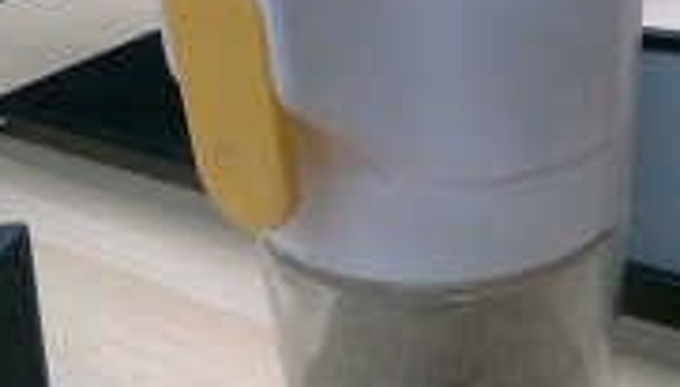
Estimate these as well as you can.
Q: Is distance camera to pixel (524,298) smaller than 80 mm?
A: no
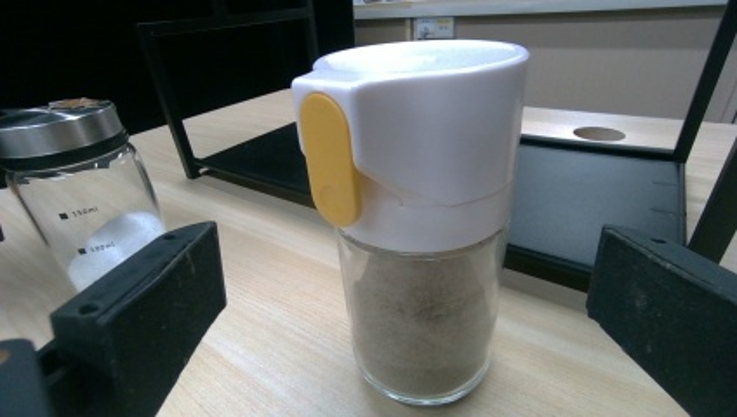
Q: Is distance camera to the shaker @ (426,228) smaller than 60 mm?
A: no
